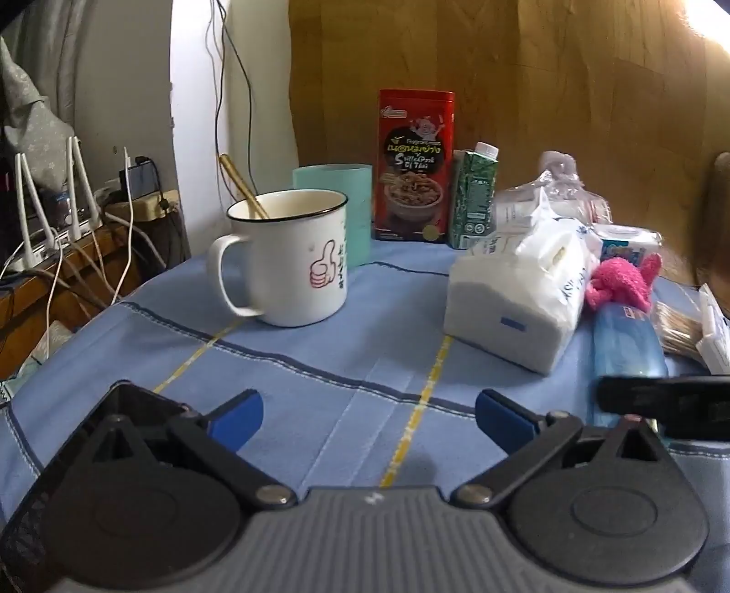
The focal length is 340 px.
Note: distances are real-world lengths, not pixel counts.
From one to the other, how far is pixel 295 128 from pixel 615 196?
481mm

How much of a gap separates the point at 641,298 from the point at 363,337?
0.20 meters

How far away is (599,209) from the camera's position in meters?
0.31

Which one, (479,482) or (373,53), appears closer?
(479,482)

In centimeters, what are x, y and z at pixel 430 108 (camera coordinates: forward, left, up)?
(29.5, -5.7, 20.6)

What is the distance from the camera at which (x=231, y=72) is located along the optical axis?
0.43 meters

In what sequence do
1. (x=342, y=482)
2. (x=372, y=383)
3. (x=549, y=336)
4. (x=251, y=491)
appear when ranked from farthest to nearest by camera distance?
1. (x=372, y=383)
2. (x=549, y=336)
3. (x=342, y=482)
4. (x=251, y=491)

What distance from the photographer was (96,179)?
482 millimetres

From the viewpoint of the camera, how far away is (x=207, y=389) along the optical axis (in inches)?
6.82

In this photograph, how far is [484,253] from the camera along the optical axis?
176 millimetres

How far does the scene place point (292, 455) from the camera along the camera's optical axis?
0.14 m

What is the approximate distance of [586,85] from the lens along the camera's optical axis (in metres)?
0.30

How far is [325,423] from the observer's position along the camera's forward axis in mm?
159

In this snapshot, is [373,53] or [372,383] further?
[373,53]

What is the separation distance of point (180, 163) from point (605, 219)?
1.953 ft

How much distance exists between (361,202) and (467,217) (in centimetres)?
13.0

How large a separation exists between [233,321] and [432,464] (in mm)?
165

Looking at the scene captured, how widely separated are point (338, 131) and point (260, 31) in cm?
23.1

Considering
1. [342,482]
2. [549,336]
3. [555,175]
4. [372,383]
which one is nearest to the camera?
[342,482]

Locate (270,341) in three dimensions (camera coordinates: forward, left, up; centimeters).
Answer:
(21.0, 6.7, -1.9)

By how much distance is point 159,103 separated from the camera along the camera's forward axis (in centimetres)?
36.1

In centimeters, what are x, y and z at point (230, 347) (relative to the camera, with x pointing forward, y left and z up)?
(20.4, 9.3, -2.3)

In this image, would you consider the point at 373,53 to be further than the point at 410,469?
Yes
